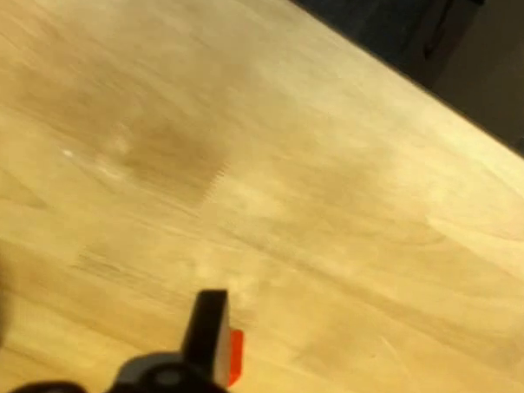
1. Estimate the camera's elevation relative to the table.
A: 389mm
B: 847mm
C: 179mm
A
